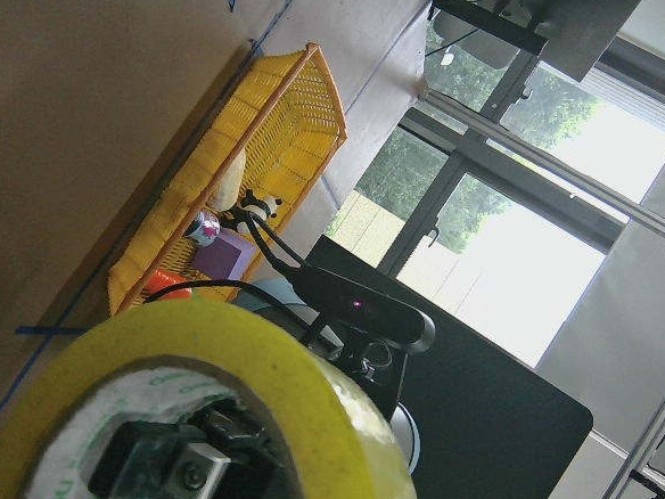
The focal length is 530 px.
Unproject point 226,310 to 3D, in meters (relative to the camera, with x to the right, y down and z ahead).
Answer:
(-0.039, 0.022, 0.195)

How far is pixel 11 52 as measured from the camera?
362 millimetres

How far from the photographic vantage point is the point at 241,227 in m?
0.769

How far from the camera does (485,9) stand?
1.131 metres

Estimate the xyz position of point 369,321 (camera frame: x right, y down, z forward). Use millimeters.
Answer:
(20, 40, 292)

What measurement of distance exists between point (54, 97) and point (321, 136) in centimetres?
48.2

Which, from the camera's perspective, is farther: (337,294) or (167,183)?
(167,183)

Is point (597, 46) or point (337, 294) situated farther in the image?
point (597, 46)

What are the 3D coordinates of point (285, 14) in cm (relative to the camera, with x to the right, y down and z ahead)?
(-5.6, -27.9, 62.7)

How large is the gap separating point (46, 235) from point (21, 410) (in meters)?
0.340

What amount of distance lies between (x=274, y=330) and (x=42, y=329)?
487 mm

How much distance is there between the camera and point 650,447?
119.2 centimetres

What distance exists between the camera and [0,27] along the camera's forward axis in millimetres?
344

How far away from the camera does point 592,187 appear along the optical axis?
1.297m

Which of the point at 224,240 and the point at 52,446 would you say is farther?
the point at 224,240

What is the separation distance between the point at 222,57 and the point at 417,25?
0.609 metres

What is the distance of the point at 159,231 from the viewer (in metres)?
0.591

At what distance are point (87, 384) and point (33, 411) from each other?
23 millimetres

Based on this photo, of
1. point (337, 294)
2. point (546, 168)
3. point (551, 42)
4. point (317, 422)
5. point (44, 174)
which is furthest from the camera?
point (546, 168)

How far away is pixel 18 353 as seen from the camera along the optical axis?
1.835ft

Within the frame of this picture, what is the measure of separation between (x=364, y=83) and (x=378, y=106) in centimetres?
15.9

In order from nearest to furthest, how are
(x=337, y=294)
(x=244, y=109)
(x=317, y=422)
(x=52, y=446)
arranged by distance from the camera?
1. (x=317, y=422)
2. (x=52, y=446)
3. (x=337, y=294)
4. (x=244, y=109)

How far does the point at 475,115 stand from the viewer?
1324 mm
